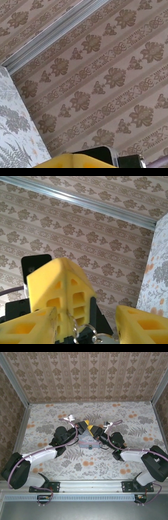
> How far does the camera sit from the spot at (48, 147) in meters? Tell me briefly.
Around 0.763 metres.
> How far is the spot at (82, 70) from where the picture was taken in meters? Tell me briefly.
0.775 metres from the camera.
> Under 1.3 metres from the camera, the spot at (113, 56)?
yes
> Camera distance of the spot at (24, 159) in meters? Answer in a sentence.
It's roughly 0.571 metres from the lens.
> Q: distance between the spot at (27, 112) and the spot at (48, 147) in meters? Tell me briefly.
Around 0.136 metres, point to point.
